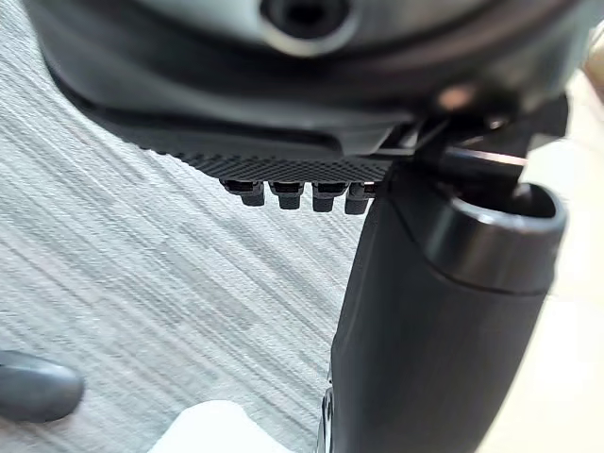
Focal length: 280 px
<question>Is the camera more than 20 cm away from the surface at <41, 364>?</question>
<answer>yes</answer>
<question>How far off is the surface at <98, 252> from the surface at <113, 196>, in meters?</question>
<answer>0.094</answer>
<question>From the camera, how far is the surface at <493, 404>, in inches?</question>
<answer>1.9</answer>
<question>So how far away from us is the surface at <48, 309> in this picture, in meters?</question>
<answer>0.386</answer>
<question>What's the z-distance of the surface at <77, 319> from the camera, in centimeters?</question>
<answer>39.9</answer>
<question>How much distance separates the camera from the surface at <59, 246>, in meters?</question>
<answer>0.410</answer>
